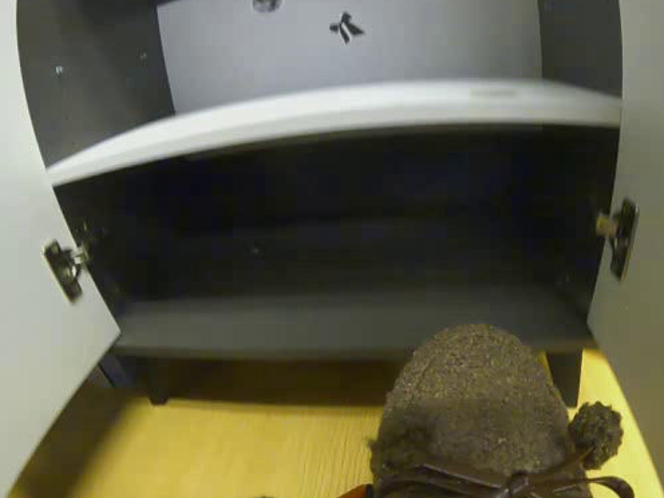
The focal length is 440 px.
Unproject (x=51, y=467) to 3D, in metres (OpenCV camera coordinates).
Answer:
(-0.348, 0.272, 0.367)

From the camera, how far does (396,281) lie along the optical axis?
419mm

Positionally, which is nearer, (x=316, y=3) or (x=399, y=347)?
(x=399, y=347)

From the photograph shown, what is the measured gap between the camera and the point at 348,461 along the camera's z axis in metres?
0.353

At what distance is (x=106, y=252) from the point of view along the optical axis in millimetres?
413

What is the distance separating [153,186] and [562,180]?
1.553ft

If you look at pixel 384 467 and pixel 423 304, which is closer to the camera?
pixel 384 467

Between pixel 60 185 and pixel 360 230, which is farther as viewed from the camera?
pixel 360 230

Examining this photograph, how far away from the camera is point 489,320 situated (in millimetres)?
342

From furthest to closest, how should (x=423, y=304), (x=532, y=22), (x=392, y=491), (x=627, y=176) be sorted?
1. (x=532, y=22)
2. (x=423, y=304)
3. (x=627, y=176)
4. (x=392, y=491)

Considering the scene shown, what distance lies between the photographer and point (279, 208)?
60.0 cm

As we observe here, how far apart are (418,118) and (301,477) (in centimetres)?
35.1

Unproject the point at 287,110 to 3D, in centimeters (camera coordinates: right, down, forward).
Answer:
(-3.6, -12.0, 31.3)

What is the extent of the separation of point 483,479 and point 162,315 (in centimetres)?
39.7

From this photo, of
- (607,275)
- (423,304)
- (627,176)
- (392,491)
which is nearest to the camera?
(392,491)

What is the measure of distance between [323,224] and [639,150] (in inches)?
16.53

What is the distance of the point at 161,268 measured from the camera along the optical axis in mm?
528

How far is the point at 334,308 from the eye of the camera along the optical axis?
1.281 feet

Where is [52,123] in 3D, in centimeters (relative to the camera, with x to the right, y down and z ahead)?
(-27.7, -14.9, 34.4)

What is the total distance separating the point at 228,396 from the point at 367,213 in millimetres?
322

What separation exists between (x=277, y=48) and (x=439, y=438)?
550mm

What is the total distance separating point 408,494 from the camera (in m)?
0.104

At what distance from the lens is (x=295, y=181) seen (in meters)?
0.576
